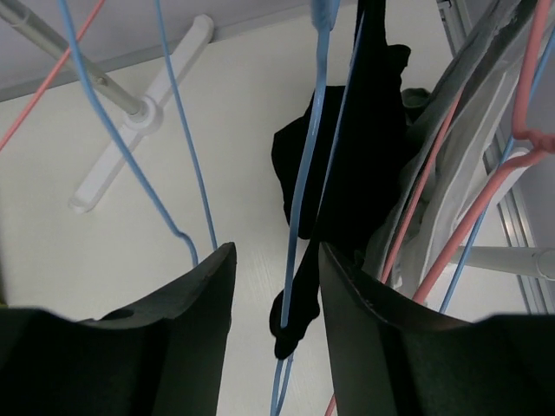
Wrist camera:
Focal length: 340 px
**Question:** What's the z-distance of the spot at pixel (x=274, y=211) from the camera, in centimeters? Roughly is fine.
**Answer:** Roughly 53 centimeters

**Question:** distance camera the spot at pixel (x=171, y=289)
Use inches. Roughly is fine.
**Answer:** Roughly 4 inches

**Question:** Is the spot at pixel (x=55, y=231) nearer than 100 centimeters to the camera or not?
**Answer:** Yep

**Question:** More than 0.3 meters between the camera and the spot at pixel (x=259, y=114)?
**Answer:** Yep

